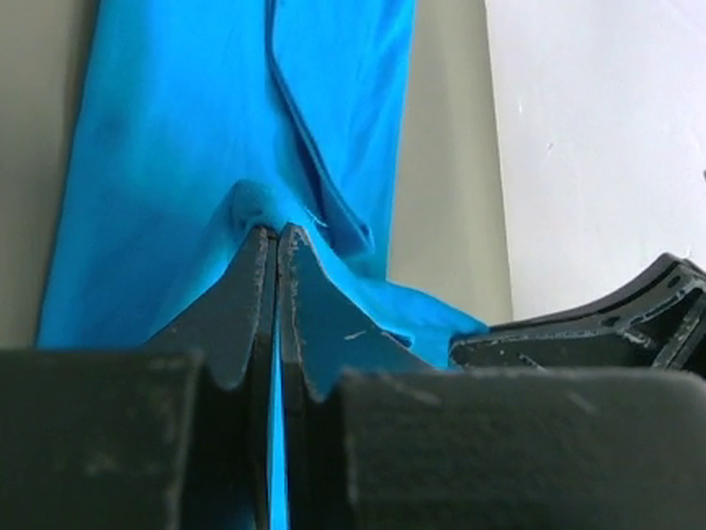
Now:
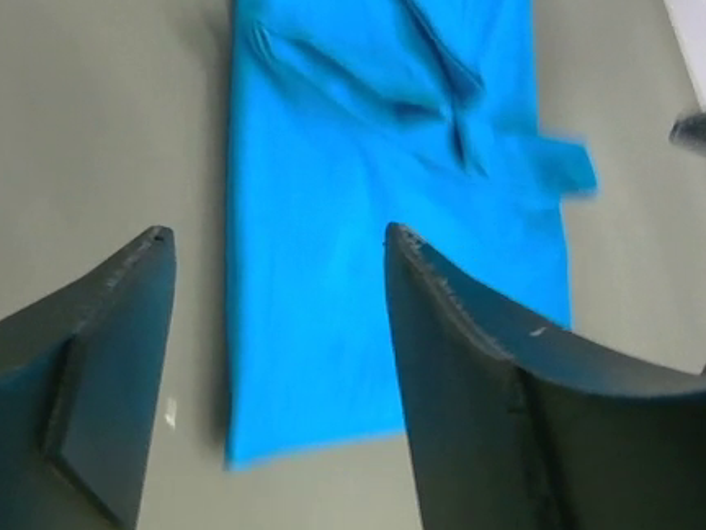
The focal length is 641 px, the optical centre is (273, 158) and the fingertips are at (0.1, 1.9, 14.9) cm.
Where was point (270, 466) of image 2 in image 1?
out of view
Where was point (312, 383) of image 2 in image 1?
out of view
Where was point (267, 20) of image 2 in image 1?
[129, 146]
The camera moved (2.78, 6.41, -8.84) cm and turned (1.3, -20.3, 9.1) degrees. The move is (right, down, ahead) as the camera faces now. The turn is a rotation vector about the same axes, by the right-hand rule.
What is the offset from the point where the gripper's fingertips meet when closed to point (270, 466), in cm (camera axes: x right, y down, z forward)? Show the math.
Match in image 1: out of view, so can't triangulate
Depth: about 28.6 cm
Right of the camera: about -0.1 cm
Down from the camera: about 13.9 cm
Offset = (right, down, depth) - fingertips = (-0.1, 13.9, 28.6) - (0.1, 1.9, 14.9) = (-0.2, 12.0, 13.7) cm
Between the fingers? no
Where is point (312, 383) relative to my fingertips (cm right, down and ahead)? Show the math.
Match in image 1: out of view, so can't triangulate
Depth: about 28.2 cm
Right of the camera = (x - centre x) * depth / focal length = (312 - 273) * 28.2 / 641 = 1.7 cm
Down from the camera = (y - centre y) * depth / focal length = (383 - 158) * 28.2 / 641 = 9.9 cm
Offset = (right, down, depth) - fingertips = (1.7, 9.9, 28.2) - (0.1, 1.9, 14.9) = (1.6, 8.0, 13.3) cm
Between the fingers? no
